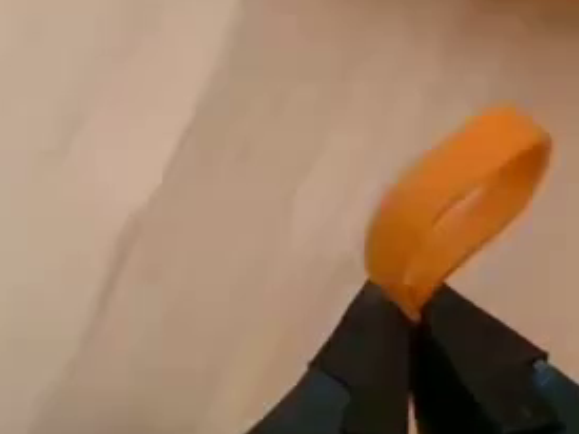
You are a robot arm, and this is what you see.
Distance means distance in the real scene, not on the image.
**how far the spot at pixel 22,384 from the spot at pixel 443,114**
Approximately 17.6 centimetres.

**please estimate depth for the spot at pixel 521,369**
It's about 7.1 centimetres away.

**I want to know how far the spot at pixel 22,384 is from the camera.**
Around 24.0 centimetres.

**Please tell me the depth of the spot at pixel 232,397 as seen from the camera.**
Roughly 23.9 centimetres.

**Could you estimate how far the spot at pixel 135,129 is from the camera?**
About 25.0 centimetres from the camera.

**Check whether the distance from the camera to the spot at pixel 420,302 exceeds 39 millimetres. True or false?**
True.

